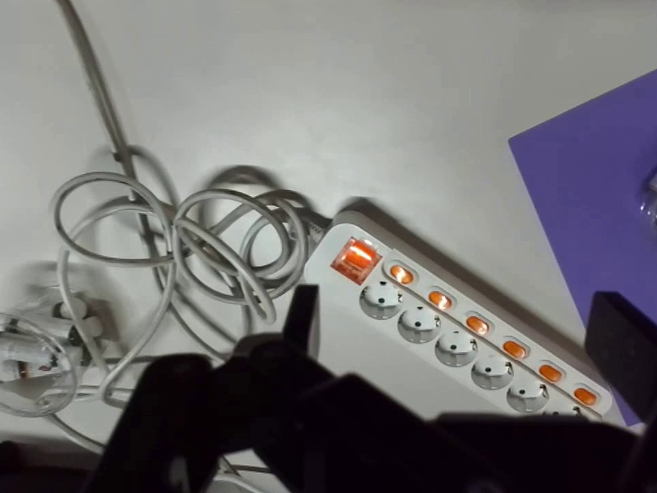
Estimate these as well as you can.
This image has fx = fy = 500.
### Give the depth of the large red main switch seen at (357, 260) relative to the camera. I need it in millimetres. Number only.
441

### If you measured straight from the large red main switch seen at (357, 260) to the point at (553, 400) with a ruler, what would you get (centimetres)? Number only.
23

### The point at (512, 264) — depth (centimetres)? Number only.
46

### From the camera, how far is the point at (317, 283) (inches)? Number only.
18

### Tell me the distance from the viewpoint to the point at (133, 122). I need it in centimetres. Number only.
47

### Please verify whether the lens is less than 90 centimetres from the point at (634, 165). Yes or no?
yes

